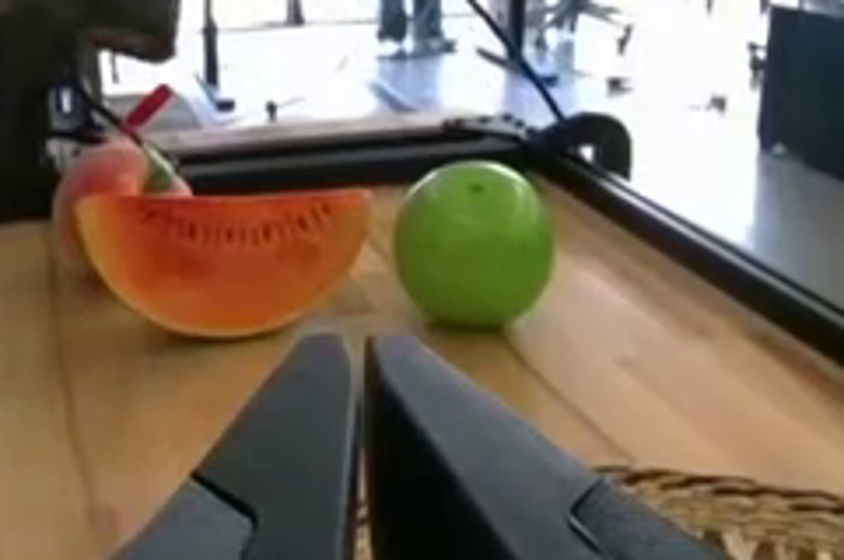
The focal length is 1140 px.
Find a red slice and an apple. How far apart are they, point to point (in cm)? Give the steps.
Red slice: pixel (222, 257), depth ≈ 55.3 cm
Apple: pixel (478, 239), depth ≈ 54.8 cm
Gap across the image ≈ 12.3 cm
Depth gap = 55.3 - 54.8 = 0.5 cm
Total distance = √(gap across the image² + depth gap²) = √(12.3² + 0.5²) = 12.3 cm
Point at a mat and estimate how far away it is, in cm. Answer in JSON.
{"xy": [838, 554], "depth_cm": 37.9}
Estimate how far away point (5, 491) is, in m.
0.44
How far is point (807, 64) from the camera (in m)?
3.91
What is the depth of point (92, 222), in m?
0.56
